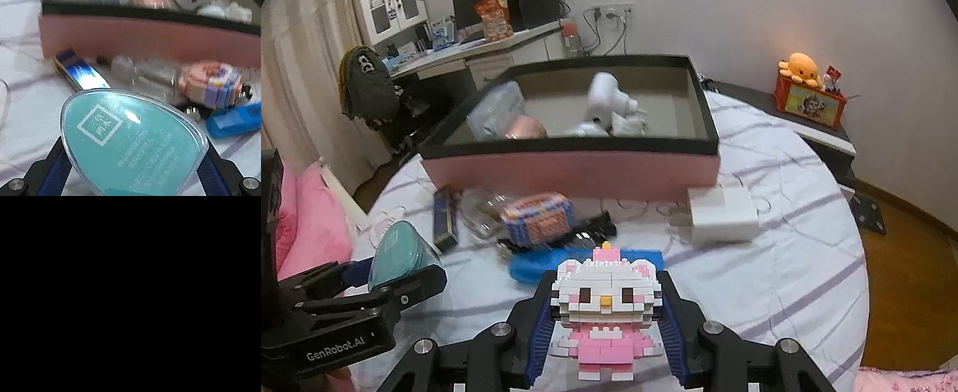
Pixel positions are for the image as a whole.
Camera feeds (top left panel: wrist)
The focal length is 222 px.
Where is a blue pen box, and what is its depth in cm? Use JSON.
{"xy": [82, 75], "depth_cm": 17.2}
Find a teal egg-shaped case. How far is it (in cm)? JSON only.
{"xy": [133, 151], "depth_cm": 9.2}
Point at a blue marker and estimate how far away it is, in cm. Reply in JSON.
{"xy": [246, 119], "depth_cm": 17.4}
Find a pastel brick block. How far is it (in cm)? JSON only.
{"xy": [212, 83], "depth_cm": 16.8}
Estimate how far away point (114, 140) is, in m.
0.094
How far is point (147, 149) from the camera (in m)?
0.093
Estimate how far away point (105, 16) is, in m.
0.173
